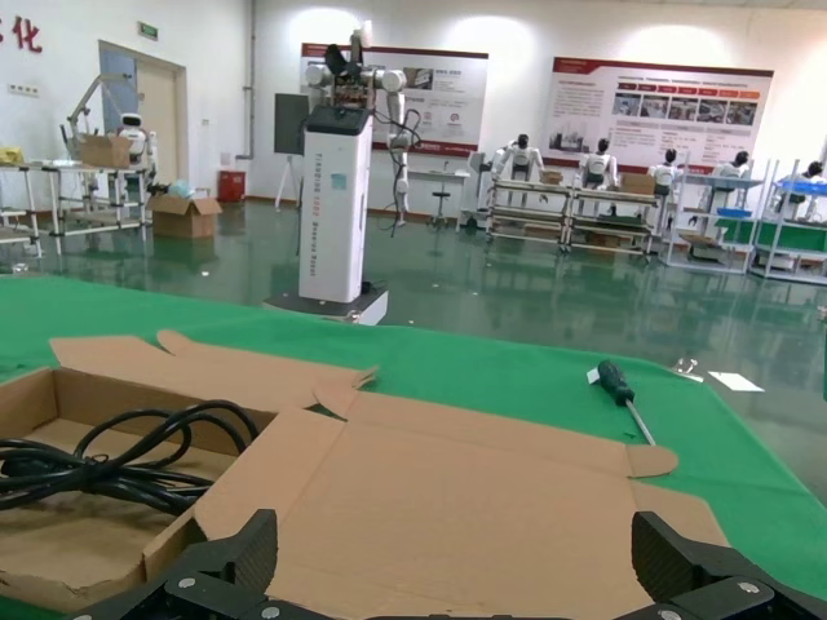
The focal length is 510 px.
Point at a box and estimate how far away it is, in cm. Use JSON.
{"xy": [185, 218], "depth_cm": 514.9}
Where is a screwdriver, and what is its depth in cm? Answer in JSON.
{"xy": [613, 381], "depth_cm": 65.6}
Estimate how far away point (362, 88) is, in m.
2.52
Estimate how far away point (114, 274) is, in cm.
373.3
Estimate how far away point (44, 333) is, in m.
0.67
